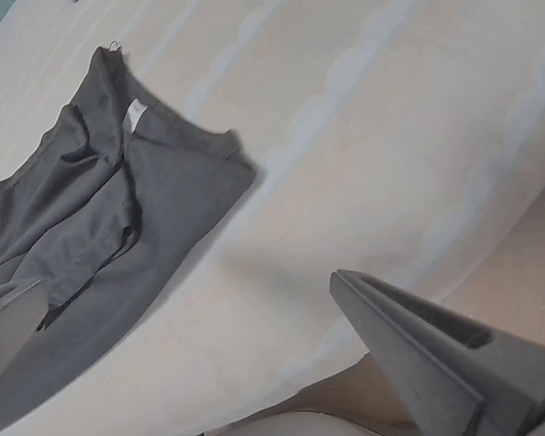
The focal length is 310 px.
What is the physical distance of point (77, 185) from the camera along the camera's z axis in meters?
0.19

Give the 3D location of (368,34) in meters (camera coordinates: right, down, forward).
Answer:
(0.052, -0.085, 0.138)

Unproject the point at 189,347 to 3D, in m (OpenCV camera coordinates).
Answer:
(-0.038, 0.066, 0.154)

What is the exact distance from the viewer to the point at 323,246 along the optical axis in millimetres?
137

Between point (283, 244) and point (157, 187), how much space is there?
7.6 centimetres

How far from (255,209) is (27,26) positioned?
730 mm

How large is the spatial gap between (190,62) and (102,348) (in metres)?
0.19

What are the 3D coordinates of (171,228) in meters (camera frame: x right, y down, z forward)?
(-0.050, 0.007, 0.155)

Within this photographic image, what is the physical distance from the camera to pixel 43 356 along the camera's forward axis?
177mm

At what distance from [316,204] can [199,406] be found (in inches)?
4.77

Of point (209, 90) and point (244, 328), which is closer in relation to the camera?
point (244, 328)

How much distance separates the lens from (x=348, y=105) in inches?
5.42

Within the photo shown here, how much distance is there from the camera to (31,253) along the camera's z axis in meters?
0.20

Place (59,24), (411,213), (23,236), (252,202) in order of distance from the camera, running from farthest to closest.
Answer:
(59,24) > (23,236) > (252,202) > (411,213)

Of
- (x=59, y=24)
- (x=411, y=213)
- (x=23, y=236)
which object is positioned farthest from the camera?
(x=59, y=24)

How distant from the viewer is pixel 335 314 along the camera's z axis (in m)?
0.14

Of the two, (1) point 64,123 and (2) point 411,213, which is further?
(1) point 64,123

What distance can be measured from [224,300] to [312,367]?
0.162 feet

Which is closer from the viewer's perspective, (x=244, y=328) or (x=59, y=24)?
(x=244, y=328)

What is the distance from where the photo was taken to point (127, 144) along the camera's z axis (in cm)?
18.6

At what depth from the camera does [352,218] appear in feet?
0.44

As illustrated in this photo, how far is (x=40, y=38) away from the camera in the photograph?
14.65 inches

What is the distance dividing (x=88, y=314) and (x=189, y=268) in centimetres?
7.7
